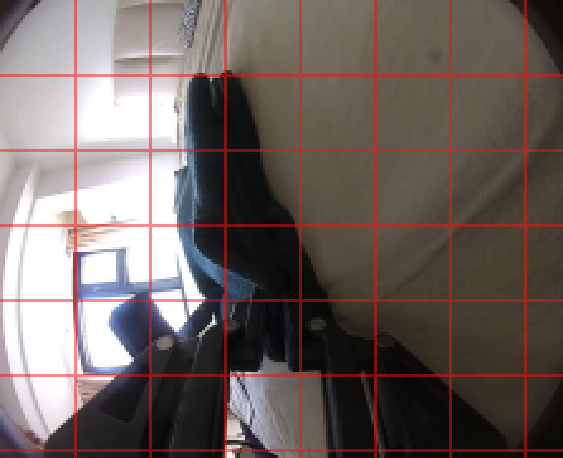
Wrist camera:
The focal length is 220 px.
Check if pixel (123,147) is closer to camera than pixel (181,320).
yes
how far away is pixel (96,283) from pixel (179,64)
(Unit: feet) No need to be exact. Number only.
9
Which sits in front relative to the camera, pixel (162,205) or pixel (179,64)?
pixel (179,64)
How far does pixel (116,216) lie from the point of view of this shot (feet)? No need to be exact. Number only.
7
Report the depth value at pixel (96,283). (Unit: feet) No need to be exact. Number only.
7
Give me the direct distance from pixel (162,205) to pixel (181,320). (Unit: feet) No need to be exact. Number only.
5
